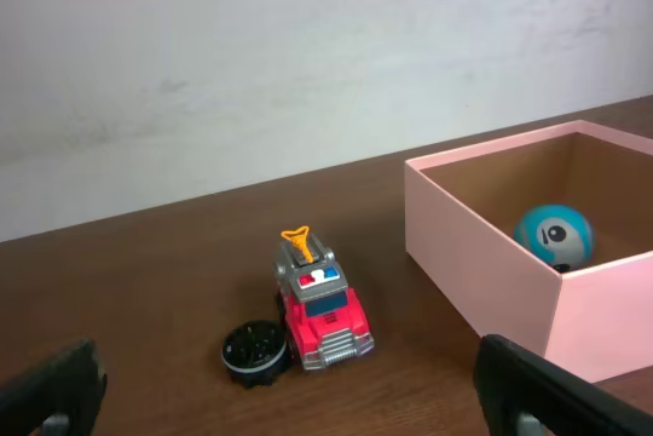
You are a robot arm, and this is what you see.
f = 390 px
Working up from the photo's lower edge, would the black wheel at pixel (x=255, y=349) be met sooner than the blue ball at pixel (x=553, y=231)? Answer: yes
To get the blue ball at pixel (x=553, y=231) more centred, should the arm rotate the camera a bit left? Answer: no
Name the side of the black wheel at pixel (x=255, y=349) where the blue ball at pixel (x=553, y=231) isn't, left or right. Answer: left
